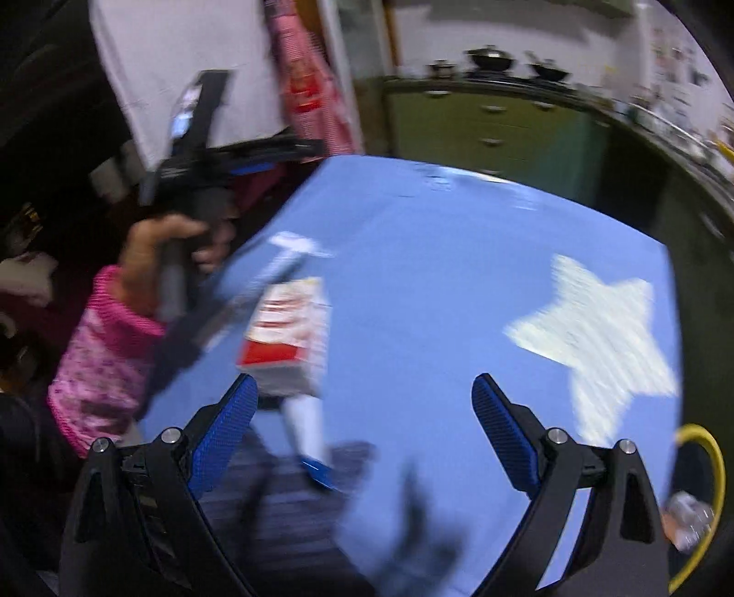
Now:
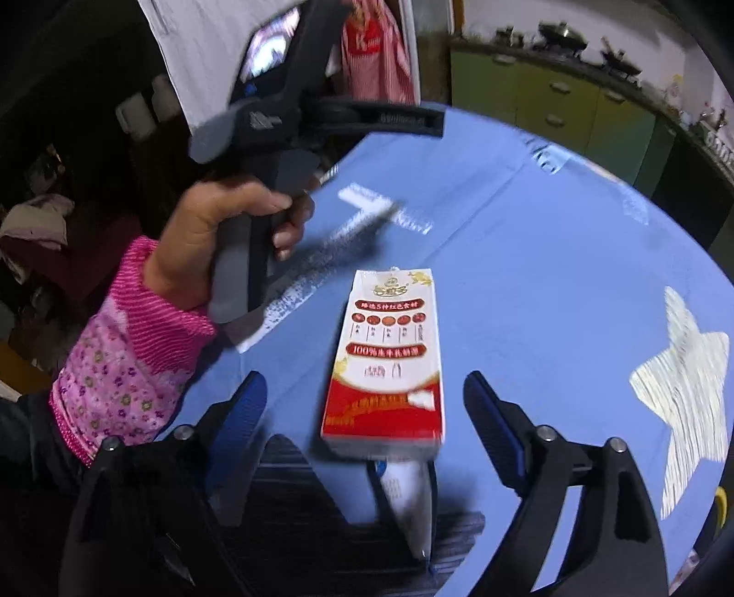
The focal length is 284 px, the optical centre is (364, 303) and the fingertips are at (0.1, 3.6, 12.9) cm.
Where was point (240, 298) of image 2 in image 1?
[178, 302]
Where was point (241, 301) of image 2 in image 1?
[179, 304]
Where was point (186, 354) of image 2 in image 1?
[143, 346]
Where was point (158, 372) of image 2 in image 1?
[125, 360]
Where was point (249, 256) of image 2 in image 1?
[183, 271]
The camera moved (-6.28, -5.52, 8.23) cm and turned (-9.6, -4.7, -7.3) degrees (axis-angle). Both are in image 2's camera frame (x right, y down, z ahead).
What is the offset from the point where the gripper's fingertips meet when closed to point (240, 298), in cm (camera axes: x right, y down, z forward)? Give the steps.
Same point in image 1: (178, 302)
Lens distortion: large, but it mostly cancels out here
With the camera's turn undone = (178, 302) rotated by (9.6, 4.7, 7.3) degrees = (211, 234)
Shift in y = 234 - 298 = -64 px
Pixels from centre = 234 - 303 = -69 px
Depth = (focal length * move down - pixels from centre * move ahead) / shift = (284 * (-5.52) - (-69) * 8.23) / (-64) = (-1567.68 - (-567.87)) / (-64) = -999.81 / (-64) = 15.6 cm
Right of the camera ≈ -7.3 cm
Down from the camera ≈ -0.3 cm
From the fingertips = (right, down, depth) - fingertips = (-7.3, -0.3, 15.6) - (0.1, 3.6, 12.9) = (-7.4, -3.9, 2.7) cm
Between the fingers? no
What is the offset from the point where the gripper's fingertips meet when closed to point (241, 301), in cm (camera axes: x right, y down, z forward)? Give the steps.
Same point in image 1: (179, 304)
Lens distortion: large, but it mostly cancels out here
With the camera's turn undone = (179, 304) rotated by (9.6, 4.7, 7.3) degrees = (212, 236)
Shift in y = 236 - 301 = -65 px
Pixels from centre = 236 - 303 = -67 px
Depth = (focal length * move down - pixels from centre * move ahead) / shift = (284 * (-5.52) - (-67) * 8.23) / (-65) = (-1567.68 - (-551.41)) / (-65) = -1016.27 / (-65) = 15.6 cm
Right of the camera ≈ -7.3 cm
Down from the camera ≈ -0.1 cm
From the fingertips = (right, down, depth) - fingertips = (-7.3, -0.1, 15.6) - (0.1, 3.6, 12.9) = (-7.4, -3.7, 2.7) cm
Between the fingers? no
